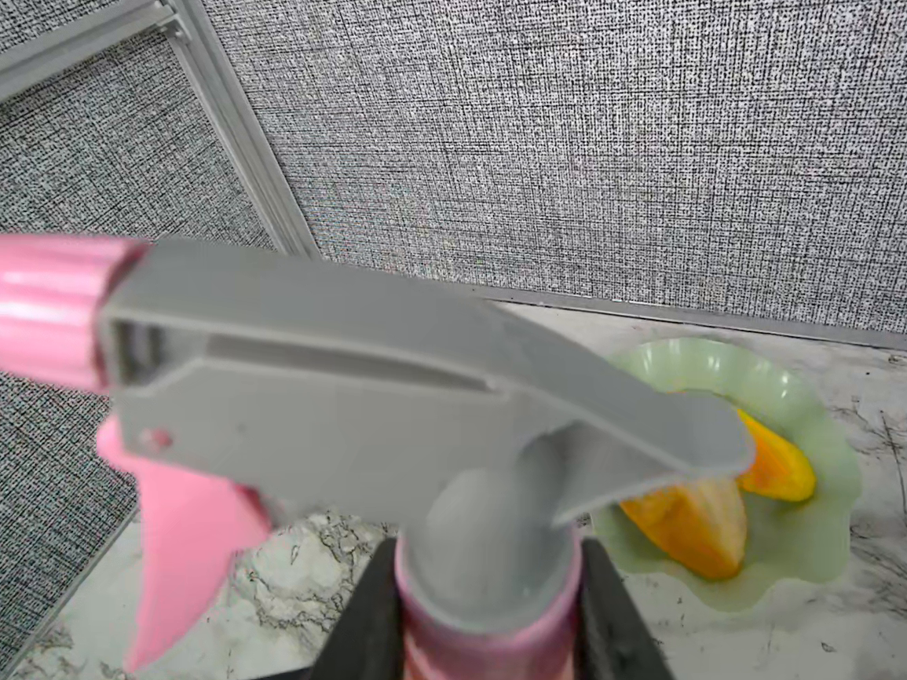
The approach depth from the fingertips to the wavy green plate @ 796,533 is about 0.220 m.
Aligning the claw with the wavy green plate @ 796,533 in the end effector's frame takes 0.232 m to the right and 0.258 m down.
